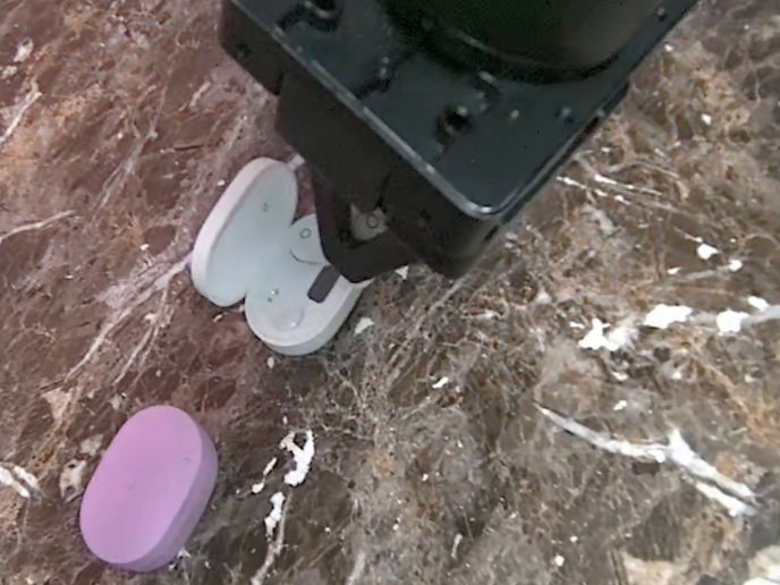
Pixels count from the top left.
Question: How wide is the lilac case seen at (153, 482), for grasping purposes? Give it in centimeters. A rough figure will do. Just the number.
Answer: 4

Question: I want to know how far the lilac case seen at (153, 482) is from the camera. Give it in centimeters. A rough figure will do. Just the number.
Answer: 29

